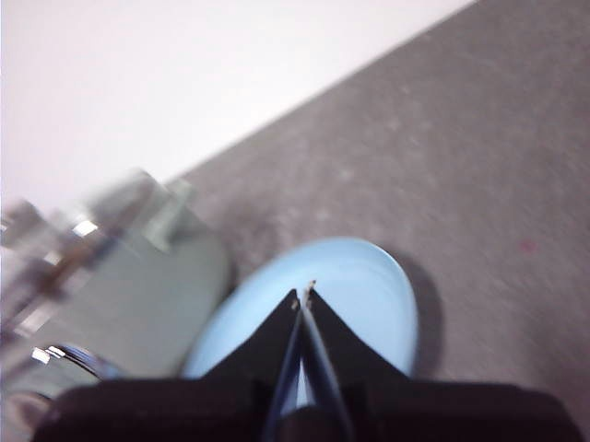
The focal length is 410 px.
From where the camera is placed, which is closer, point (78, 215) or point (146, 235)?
point (146, 235)

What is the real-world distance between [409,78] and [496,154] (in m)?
0.264

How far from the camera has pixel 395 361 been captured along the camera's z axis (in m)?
0.256

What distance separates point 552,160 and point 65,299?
369 millimetres

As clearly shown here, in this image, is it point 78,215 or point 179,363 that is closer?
point 179,363

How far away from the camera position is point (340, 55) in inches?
28.56

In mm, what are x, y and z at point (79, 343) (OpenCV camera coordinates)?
(-165, 92, 310)

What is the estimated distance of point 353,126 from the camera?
1.865 ft

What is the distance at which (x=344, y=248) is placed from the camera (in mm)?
345

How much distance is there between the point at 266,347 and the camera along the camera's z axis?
0.091 meters

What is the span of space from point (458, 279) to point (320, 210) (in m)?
0.204

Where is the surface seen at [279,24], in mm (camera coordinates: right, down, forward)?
(-38, -330, 704)

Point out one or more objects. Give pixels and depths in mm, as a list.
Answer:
- plate (359, 295): 316 mm

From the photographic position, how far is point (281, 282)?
37.8 centimetres

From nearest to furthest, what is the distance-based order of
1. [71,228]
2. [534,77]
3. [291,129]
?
1. [534,77]
2. [71,228]
3. [291,129]

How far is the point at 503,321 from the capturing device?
23.8 cm

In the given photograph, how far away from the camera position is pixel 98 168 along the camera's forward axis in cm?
97.0

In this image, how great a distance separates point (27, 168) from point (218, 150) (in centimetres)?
47.8
